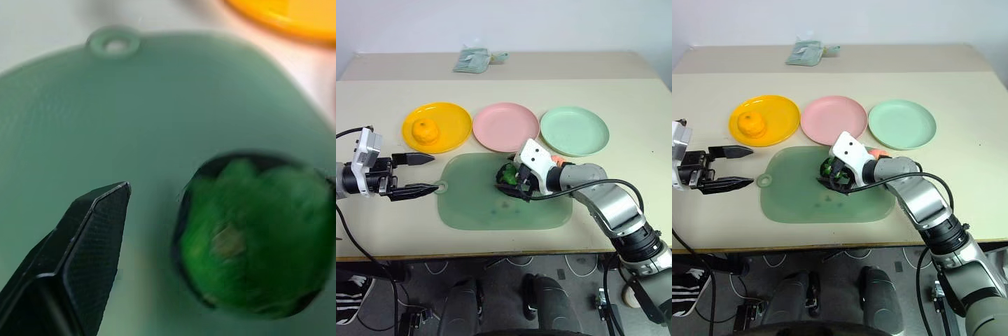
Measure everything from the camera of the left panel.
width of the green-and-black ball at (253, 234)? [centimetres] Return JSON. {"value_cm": 5.0}
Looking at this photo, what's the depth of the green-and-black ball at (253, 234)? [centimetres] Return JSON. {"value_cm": 8.5}
